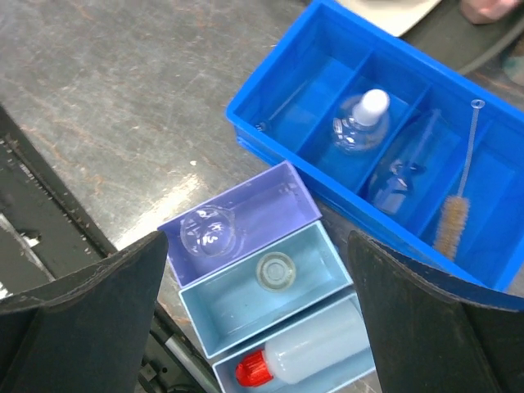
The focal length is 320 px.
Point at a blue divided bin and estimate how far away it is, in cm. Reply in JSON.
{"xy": [332, 56], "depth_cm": 45.5}
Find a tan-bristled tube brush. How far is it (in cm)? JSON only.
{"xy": [455, 210], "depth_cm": 36.9}
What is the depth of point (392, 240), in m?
0.363
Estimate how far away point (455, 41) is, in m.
0.459
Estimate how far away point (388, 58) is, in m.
0.392
